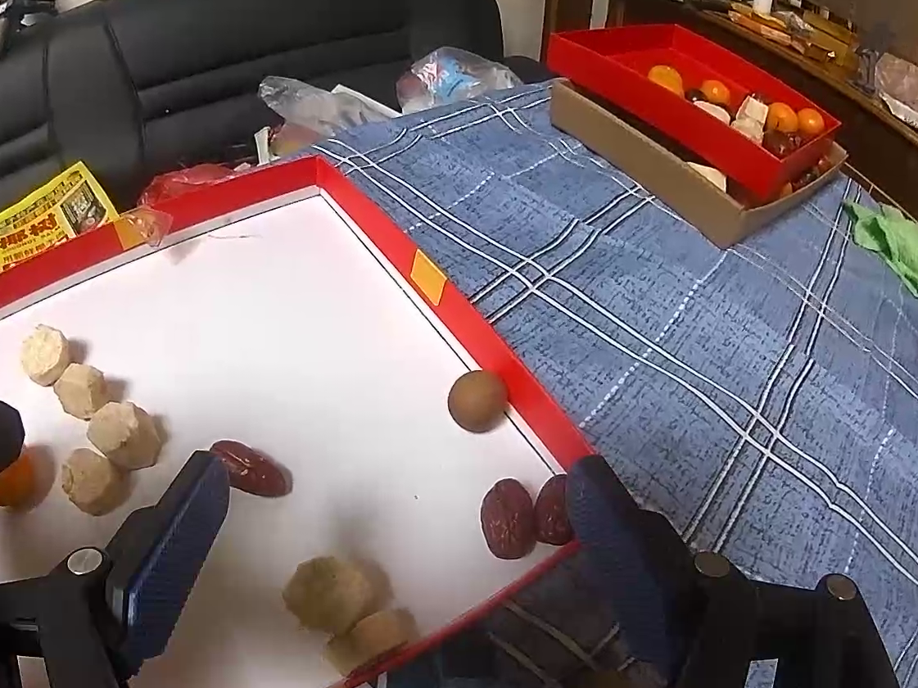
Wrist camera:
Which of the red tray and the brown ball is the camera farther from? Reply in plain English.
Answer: Measured from the camera, the farther of the red tray and the brown ball is the red tray.
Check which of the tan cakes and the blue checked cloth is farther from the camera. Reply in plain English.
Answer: Of the tan cakes and the blue checked cloth, the camera is farther from the blue checked cloth.
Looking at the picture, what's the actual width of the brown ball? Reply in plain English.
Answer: The breadth of the brown ball is about 1.0 inches.
